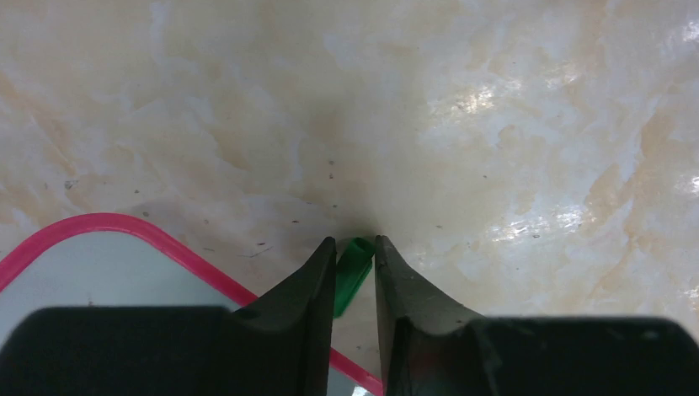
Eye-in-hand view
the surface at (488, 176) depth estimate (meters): 0.139
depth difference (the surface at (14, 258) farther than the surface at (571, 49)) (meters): 0.042
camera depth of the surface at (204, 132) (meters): 0.139
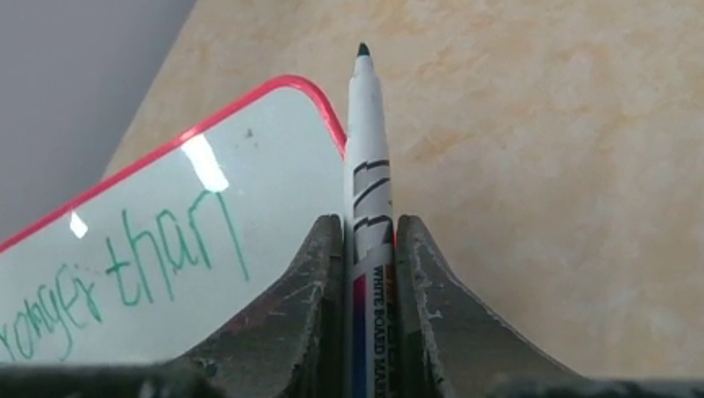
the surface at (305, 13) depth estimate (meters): 0.840
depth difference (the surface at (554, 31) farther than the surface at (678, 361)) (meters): 0.163
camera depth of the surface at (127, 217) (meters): 0.459
